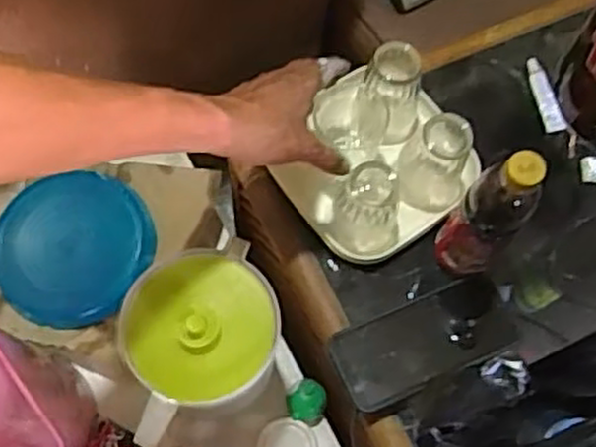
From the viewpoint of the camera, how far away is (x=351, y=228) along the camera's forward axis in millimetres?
697

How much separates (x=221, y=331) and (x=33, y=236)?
292 mm

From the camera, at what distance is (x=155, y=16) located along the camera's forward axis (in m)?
0.790

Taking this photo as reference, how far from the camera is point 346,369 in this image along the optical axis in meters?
0.658

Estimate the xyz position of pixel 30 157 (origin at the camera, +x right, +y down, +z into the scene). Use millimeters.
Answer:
(-150, -37, 417)

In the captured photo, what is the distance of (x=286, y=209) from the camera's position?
72.8 cm

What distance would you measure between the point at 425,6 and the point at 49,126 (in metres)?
0.694

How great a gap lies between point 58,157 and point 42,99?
1.50 inches

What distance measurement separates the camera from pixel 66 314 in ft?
2.647

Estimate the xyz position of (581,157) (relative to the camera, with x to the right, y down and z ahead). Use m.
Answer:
(0.294, -0.069, 0.755)

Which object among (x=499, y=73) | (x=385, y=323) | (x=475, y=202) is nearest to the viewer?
(x=475, y=202)

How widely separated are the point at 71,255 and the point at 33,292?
0.056 metres

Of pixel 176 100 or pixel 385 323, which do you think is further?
pixel 385 323

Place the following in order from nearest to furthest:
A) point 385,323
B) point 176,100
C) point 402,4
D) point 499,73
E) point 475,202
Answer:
point 176,100 < point 475,202 < point 385,323 < point 499,73 < point 402,4

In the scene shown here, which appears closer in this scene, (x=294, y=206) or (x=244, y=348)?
(x=244, y=348)

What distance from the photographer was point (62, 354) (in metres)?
0.786

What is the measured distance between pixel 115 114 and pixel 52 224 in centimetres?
40.1

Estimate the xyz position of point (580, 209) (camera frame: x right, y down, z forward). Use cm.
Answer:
(28.5, -1.4, 73.5)

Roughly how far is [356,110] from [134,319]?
292 millimetres

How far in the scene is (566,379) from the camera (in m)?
0.467

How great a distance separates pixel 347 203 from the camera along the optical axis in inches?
26.18

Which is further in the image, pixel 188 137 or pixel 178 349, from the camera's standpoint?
pixel 178 349

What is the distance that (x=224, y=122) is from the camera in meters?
0.522
